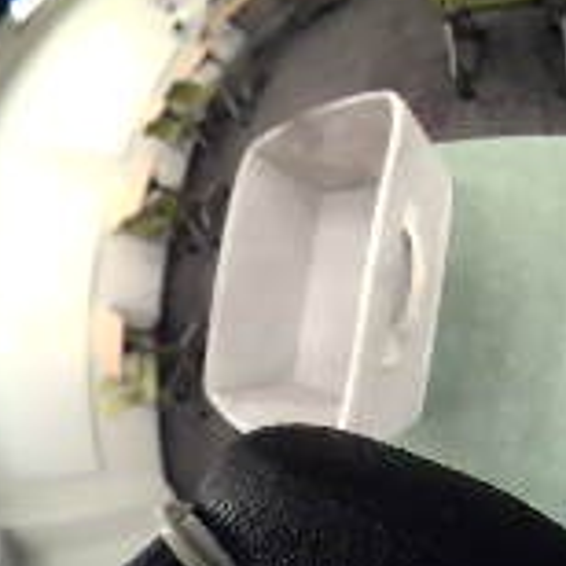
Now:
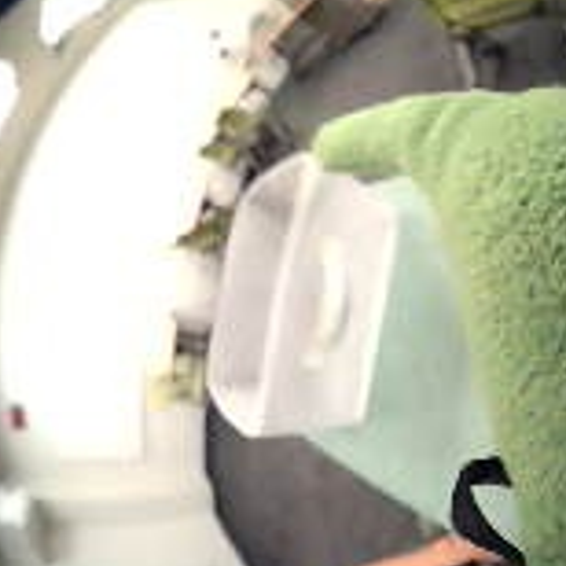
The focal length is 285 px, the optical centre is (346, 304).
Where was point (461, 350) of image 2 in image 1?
[542, 329]
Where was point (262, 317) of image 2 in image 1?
[279, 305]
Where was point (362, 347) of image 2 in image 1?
[428, 333]
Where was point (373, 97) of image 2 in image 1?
[337, 73]
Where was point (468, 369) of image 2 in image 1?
[552, 347]
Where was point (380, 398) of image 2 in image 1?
[447, 388]
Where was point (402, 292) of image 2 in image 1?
[465, 270]
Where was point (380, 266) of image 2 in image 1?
[440, 241]
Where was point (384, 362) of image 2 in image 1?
[448, 347]
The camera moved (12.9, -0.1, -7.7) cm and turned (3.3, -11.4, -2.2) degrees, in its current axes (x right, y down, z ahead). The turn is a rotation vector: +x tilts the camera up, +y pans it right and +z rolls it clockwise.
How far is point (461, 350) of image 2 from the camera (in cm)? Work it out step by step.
Match in image 1: (542, 329)
Lens distortion: too large to triangulate
Depth by eye ≈ 29.0 cm
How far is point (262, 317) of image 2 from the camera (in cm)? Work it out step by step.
Match in image 1: (279, 305)
Lens distortion: small
Corrected for the turn = (279, 305) rotated by (-3.3, 11.4, 2.2) degrees = (337, 320)
Shift in x = 337 - 262 = 75 px
Pixels from centre = 337 - 346 = -9 px
Depth = (focal length · move right - pixels from centre · move ahead) / shift = (285 · 12.9 - (-9) · (-7.7)) / 75 = (3676.5 - 69.3) / 75 = 3607.2 / 75 = 48.1 cm
